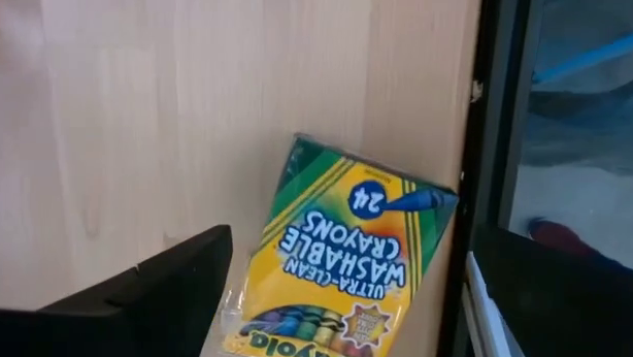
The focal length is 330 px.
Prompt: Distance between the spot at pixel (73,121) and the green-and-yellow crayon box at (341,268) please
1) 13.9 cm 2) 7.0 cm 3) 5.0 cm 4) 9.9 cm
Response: 1) 13.9 cm

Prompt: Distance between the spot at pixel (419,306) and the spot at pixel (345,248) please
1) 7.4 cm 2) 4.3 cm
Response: 1) 7.4 cm

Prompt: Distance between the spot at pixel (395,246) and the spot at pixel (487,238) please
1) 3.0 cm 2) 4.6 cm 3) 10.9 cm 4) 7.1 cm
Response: 2) 4.6 cm

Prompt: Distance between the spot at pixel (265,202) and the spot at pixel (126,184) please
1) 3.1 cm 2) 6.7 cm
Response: 2) 6.7 cm

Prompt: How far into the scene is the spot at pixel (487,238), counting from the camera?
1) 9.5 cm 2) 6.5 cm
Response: 1) 9.5 cm

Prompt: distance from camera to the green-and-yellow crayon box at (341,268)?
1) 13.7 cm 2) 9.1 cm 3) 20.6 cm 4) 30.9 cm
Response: 1) 13.7 cm

